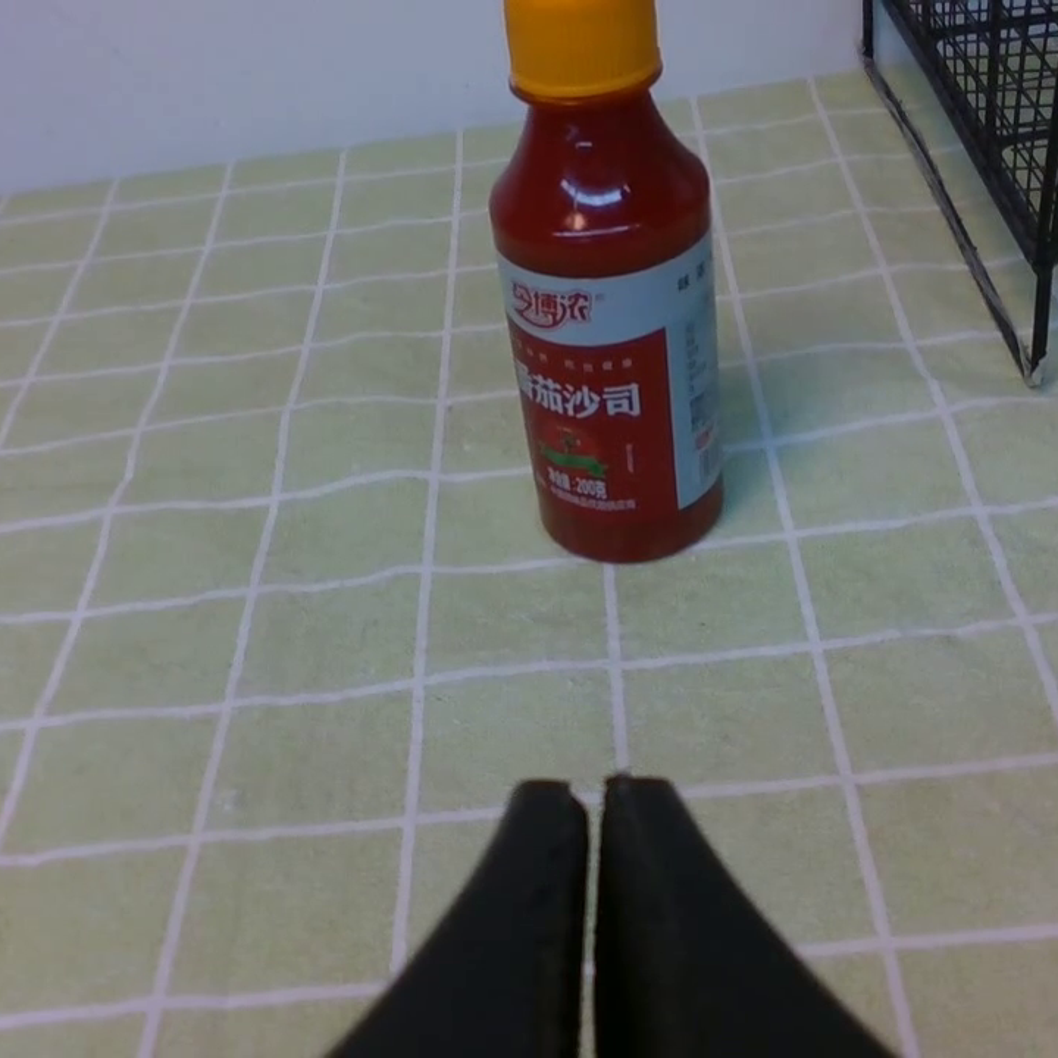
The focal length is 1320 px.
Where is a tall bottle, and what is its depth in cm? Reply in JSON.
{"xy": [598, 196], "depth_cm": 28.5}
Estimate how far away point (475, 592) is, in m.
0.347
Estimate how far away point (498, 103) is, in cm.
55.9
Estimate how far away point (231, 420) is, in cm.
42.2
